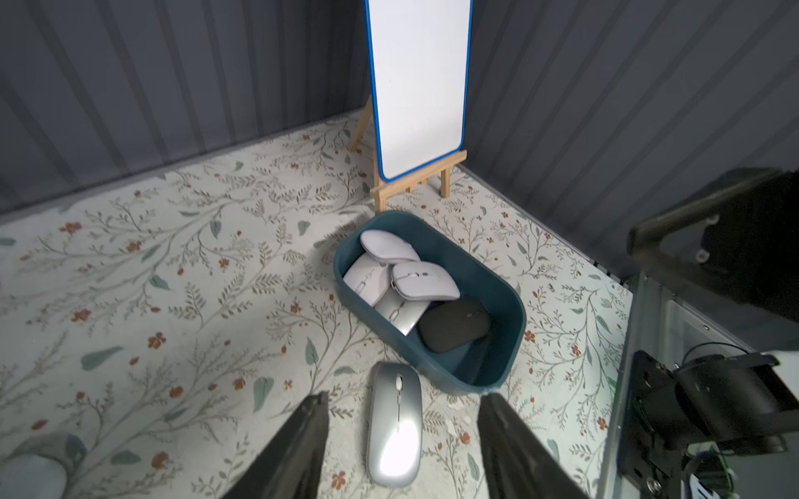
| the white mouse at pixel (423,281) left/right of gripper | right |
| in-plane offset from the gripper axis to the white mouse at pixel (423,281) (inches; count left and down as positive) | (-1.3, 4.7) |
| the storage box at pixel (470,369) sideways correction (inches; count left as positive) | -3.7 |
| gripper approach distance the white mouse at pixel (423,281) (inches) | 10.1 |
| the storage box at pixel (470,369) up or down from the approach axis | down |
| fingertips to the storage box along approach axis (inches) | 7.8 |
